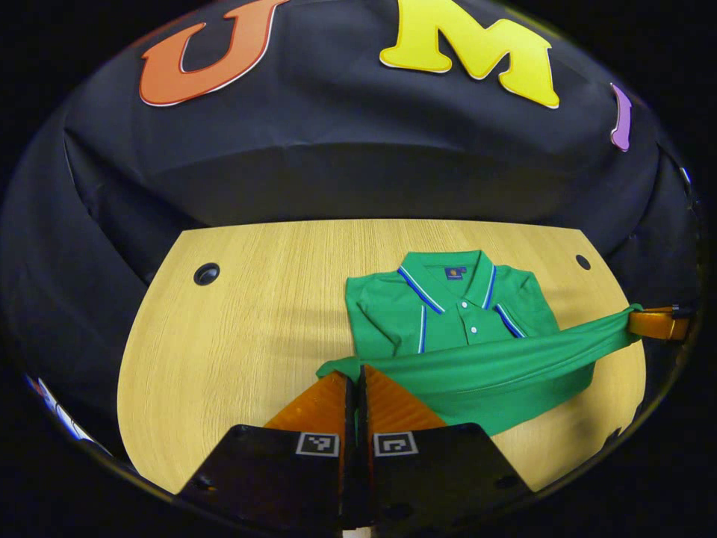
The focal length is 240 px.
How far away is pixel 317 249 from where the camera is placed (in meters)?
0.417

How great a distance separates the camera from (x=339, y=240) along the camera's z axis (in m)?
0.434

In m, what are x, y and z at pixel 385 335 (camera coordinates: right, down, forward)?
(0.035, 0.096, 0.293)

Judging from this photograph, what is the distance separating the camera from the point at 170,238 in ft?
1.475

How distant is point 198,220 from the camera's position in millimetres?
424

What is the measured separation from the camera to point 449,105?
0.267 meters

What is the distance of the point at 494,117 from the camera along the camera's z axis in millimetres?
271

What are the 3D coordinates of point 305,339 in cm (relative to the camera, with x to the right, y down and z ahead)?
(-6.9, 10.4, 29.2)

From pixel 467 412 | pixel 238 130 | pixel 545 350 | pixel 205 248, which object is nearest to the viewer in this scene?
pixel 467 412

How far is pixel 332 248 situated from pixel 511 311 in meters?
0.320

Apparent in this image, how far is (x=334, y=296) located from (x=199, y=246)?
33.0cm

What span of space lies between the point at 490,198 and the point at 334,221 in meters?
0.328

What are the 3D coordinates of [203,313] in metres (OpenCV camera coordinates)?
(-0.243, 0.077, 0.311)

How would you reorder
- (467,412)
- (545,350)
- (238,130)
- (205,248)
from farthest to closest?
(205,248) → (238,130) → (545,350) → (467,412)

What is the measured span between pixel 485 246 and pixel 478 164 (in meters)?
0.179

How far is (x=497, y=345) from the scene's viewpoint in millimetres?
235

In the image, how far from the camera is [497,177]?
371mm

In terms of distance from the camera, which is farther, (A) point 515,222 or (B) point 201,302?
(A) point 515,222

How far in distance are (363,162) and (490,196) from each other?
0.872 feet

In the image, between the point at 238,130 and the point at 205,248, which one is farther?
the point at 205,248

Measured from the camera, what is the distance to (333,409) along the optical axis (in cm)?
9.3

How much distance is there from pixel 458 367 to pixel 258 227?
45.6 cm

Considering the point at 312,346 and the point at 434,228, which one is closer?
the point at 312,346
